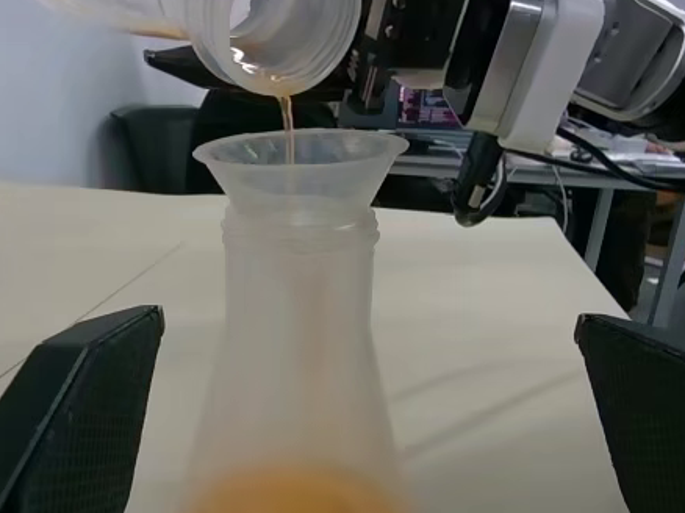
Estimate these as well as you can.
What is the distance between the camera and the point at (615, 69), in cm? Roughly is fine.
Somewhere near 27 cm.

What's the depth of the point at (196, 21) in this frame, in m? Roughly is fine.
0.18 m from the camera.

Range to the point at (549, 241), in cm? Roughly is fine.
It's about 66 cm away.

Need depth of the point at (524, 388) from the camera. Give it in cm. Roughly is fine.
Around 33 cm.

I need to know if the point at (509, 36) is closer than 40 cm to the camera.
Yes.

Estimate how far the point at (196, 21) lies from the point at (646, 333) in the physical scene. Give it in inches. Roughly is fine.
It comes to 6 in.

